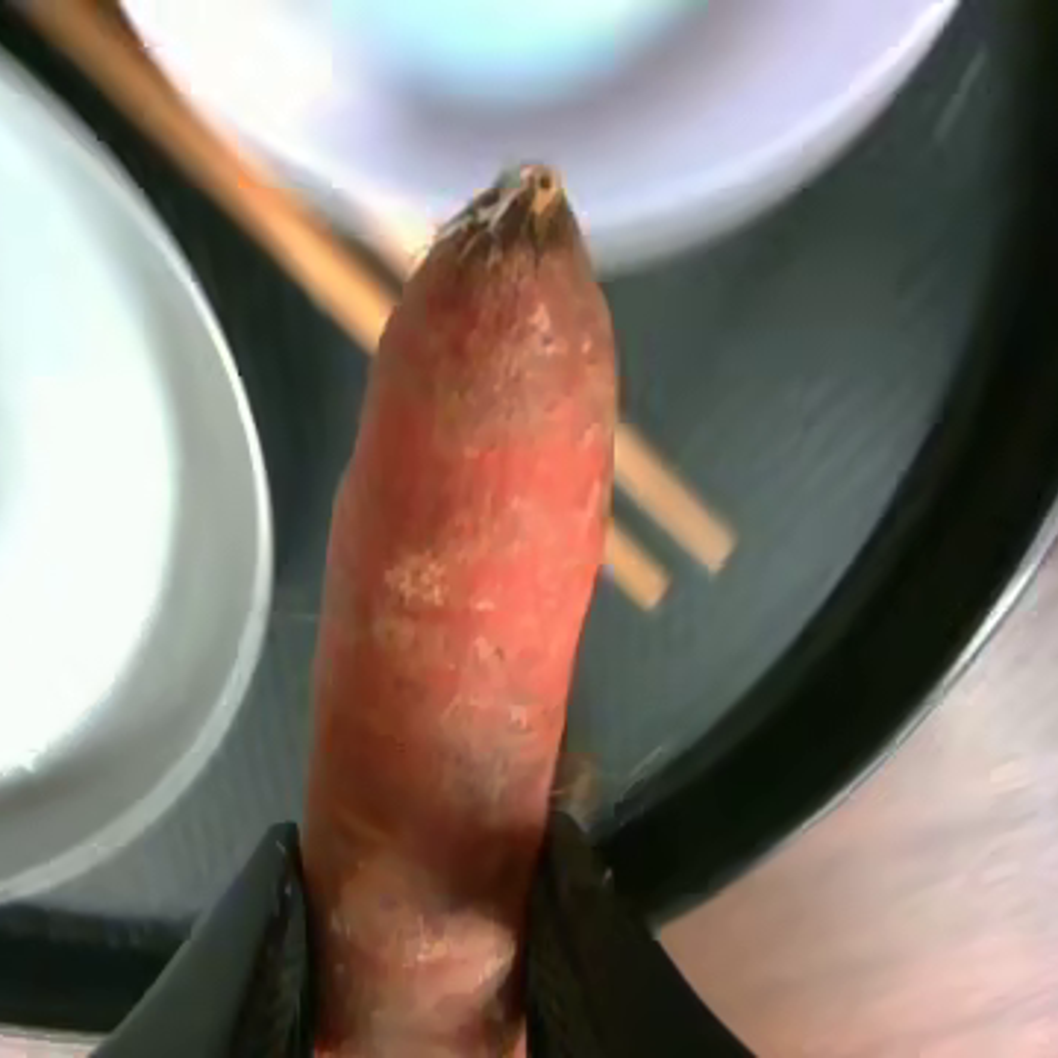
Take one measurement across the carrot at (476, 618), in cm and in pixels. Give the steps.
Actual span ≈ 2.2 cm
Opposite edges: (323, 595), (579, 634)
Span in the image = √((579 − 323)² + (634 − 595)²) = 259 px
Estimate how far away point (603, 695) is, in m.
0.219
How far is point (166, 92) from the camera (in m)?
0.163
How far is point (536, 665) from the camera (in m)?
0.077
